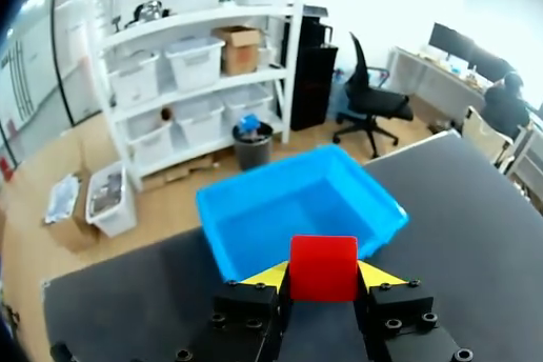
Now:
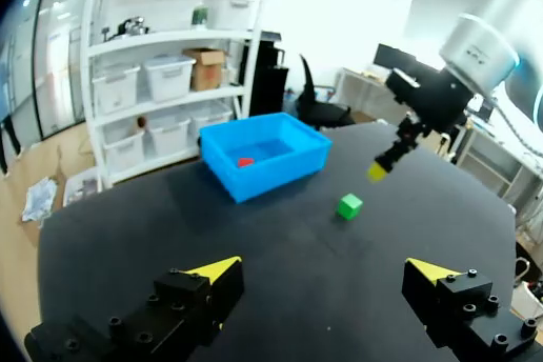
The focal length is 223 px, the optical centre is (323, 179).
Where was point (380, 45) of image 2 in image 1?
[436, 25]
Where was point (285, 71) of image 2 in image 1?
[334, 50]
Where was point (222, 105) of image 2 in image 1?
[262, 89]
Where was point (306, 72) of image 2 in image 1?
[358, 51]
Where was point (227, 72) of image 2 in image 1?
[267, 51]
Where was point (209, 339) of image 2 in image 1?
on the gripper
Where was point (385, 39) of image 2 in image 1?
[441, 19]
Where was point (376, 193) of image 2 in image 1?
[452, 278]
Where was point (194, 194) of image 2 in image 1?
[199, 295]
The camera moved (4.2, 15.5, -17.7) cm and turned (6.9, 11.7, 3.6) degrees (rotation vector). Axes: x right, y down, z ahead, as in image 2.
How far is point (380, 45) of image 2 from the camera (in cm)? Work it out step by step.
In image 1: (436, 25)
Lens distortion: too large to triangulate
Estimated depth ≈ 278.9 cm
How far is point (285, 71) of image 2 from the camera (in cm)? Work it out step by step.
In image 1: (334, 50)
Lens distortion: too large to triangulate
Estimated depth ≈ 168.3 cm
